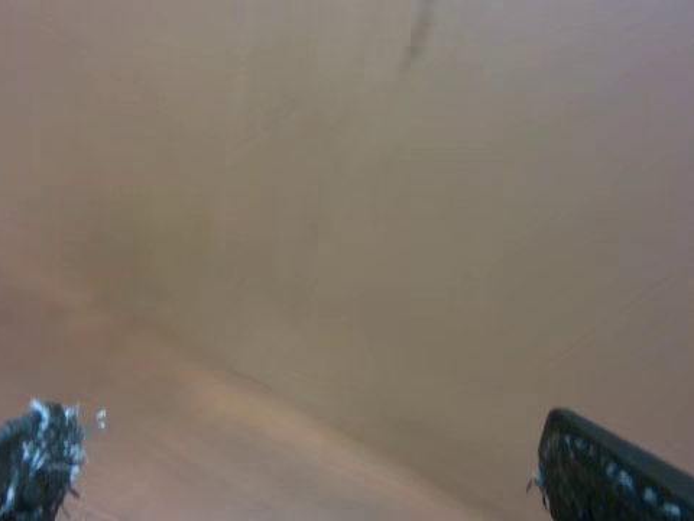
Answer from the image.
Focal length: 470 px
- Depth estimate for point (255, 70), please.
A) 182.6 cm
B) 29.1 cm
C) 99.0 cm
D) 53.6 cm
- D
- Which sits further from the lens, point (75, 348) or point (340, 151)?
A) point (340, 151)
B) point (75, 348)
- B
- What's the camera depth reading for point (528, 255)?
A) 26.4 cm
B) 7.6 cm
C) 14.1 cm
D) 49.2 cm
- D
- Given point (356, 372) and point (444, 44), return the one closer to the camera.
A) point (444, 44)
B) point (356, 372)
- A
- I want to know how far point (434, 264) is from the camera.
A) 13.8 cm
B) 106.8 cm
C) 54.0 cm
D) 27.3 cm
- C
